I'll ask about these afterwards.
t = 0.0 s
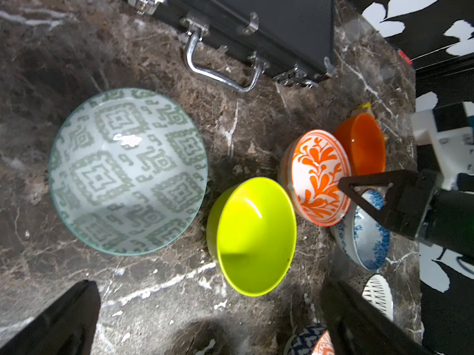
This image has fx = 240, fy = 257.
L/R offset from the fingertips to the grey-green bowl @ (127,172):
0.075 m left.
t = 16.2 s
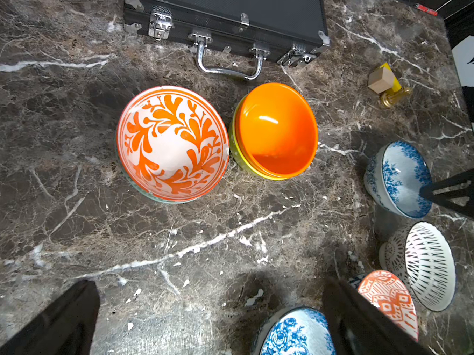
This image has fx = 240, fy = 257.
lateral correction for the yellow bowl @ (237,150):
Right.
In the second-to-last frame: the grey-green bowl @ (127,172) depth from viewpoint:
0.216 m.
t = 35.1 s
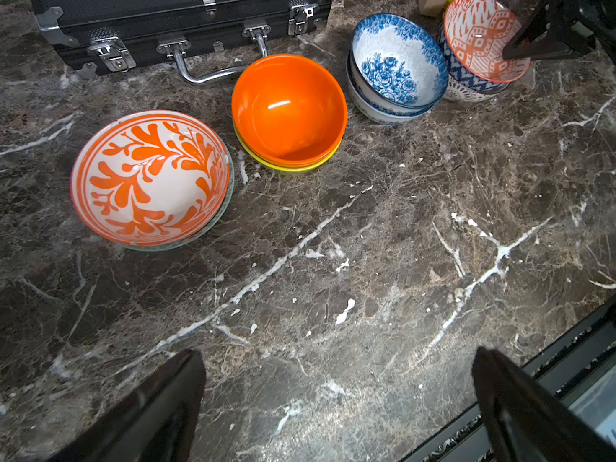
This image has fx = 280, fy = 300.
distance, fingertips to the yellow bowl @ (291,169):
0.197 m.
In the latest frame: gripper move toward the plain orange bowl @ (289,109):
0.053 m left; 0.034 m up; 0.257 m forward.
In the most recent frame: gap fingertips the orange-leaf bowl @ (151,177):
0.255 m.
